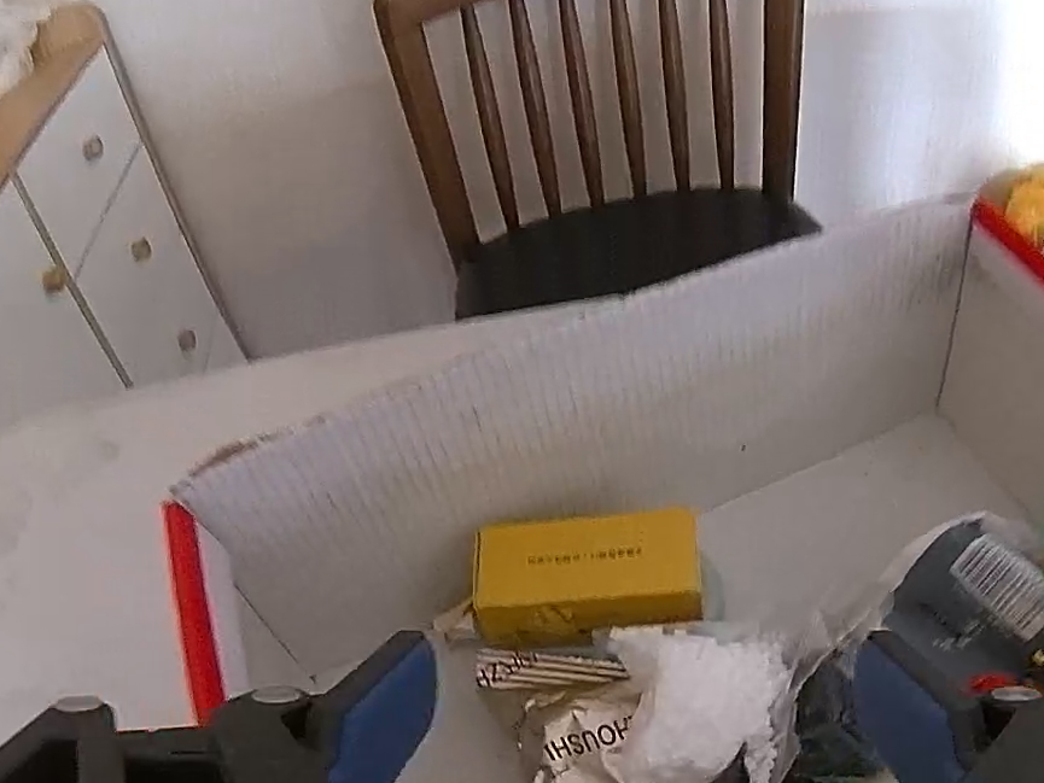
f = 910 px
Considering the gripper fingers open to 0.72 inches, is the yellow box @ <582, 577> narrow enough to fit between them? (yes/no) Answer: No
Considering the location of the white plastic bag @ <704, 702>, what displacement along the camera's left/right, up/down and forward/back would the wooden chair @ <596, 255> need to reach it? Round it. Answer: Right 3 inches, then down 10 inches, then back 30 inches
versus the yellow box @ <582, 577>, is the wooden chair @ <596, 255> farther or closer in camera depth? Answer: Farther
